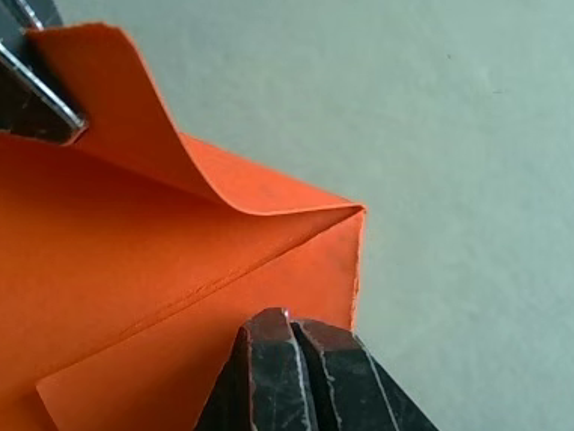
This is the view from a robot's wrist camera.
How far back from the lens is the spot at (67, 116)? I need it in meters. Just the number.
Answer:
0.083
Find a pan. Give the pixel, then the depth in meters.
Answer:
not visible
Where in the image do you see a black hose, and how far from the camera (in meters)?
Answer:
black hose not visible
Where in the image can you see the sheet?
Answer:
(107, 76)
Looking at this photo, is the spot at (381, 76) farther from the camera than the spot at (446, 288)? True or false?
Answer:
true
